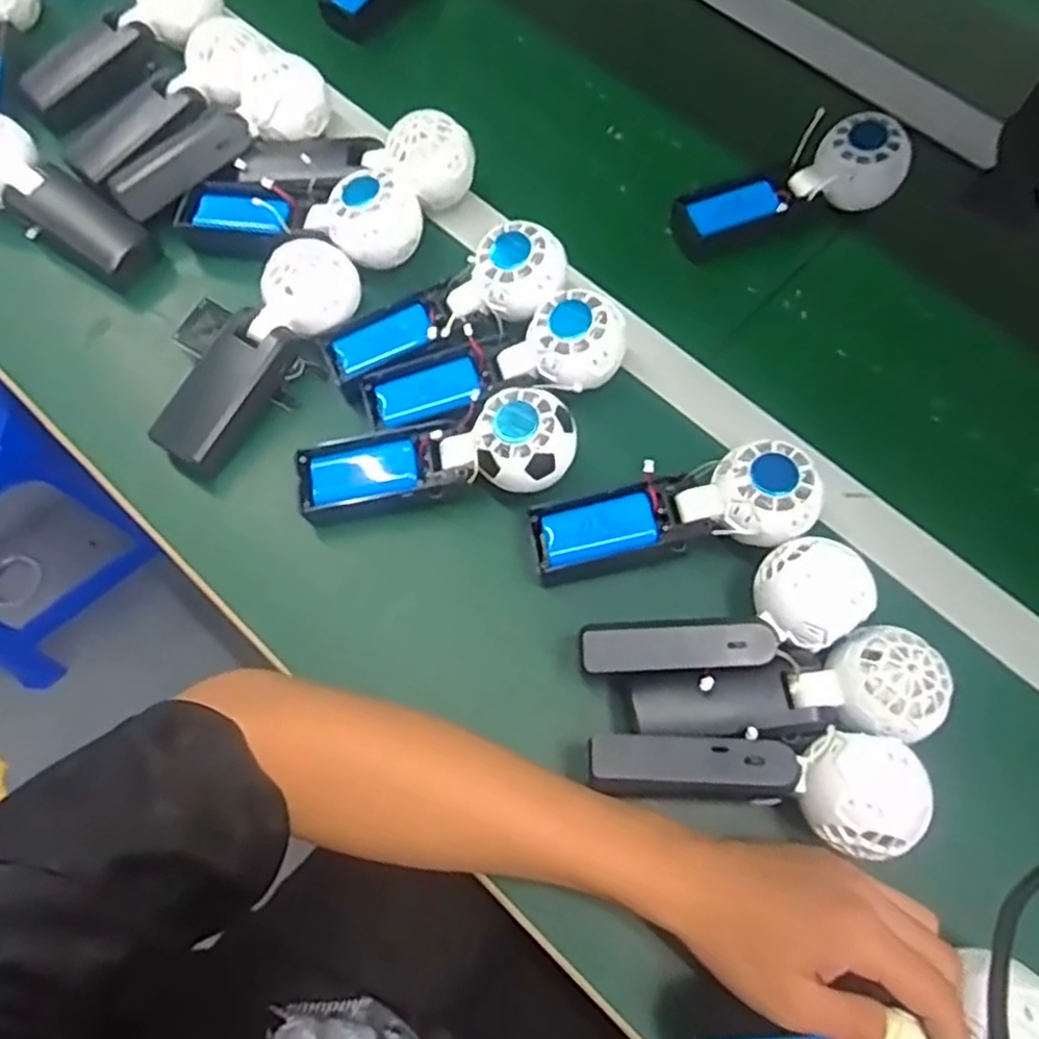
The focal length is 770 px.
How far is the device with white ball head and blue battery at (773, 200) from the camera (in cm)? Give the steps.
Endpoints: (670, 213), (912, 142)
Actual size ~ 18.8 cm
Size in pixels = sqrt((912 - 670)**2 + (213 - 142)**2) = 252 px
Distance from the camera = focal length * actual size / size in pixels = 770 * 18.8 / 252 = 57.4 cm
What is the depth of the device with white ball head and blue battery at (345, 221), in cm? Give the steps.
Endpoints: (180, 203), (423, 224)
Actual size ~ 17.6 cm
Size in pixels = sqrt((423 - 180)**2 + (224 - 203)**2) = 244 px
Distance from the camera = focal length * actual size / size in pixels = 770 * 17.6 / 244 = 55.5 cm
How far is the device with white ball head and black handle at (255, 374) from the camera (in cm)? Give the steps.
Endpoints: (343, 252), (169, 458)
Actual size ~ 17.9 cm
Size in pixels = sqrt((343 - 169)**2 + (458 - 252)**2) = 270 px
Distance from the camera = focal length * actual size / size in pixels = 770 * 17.9 / 270 = 51.0 cm
